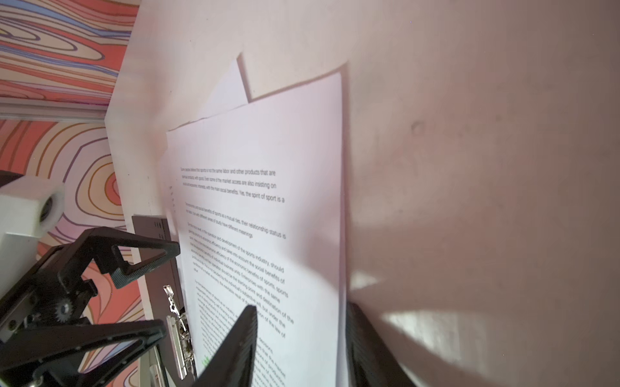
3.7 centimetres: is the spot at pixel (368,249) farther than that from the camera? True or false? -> True
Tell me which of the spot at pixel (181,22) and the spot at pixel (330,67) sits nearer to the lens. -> spot at pixel (330,67)
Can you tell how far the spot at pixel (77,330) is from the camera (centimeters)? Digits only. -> 14.3
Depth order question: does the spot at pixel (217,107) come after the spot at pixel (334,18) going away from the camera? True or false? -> True
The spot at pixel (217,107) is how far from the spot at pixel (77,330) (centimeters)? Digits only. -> 16.6
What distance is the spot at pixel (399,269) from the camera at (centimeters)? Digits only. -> 7.9
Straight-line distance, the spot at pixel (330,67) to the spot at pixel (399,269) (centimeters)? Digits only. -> 7.6
